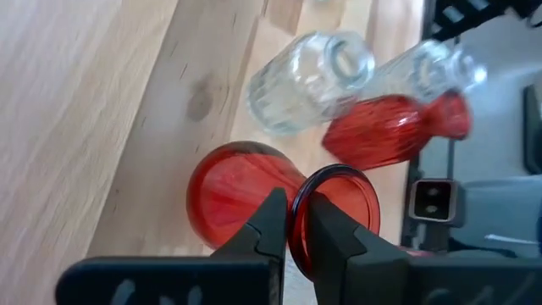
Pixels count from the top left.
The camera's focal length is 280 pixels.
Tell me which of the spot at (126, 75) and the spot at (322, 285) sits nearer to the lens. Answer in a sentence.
Out of the spot at (126, 75) and the spot at (322, 285), closest to the camera is the spot at (322, 285).
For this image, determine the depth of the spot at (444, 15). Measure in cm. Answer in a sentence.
From the look of it, the spot at (444, 15) is 55.1cm from the camera.
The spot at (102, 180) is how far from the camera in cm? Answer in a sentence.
From the lens, the spot at (102, 180) is about 14.2cm away.
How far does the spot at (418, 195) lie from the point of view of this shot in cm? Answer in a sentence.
From where the picture was taken, the spot at (418, 195) is about 30.3cm away.
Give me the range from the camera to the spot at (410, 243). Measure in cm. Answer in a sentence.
Measured from the camera, the spot at (410, 243) is 30.8cm away.
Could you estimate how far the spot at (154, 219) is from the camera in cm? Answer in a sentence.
From where the picture was taken, the spot at (154, 219) is about 19.2cm away.
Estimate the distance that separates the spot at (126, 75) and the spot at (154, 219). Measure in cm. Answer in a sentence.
The spot at (126, 75) and the spot at (154, 219) sit about 9.8cm from each other.
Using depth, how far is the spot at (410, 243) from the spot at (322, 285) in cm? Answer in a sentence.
The distance from the spot at (410, 243) to the spot at (322, 285) is 27.6cm.
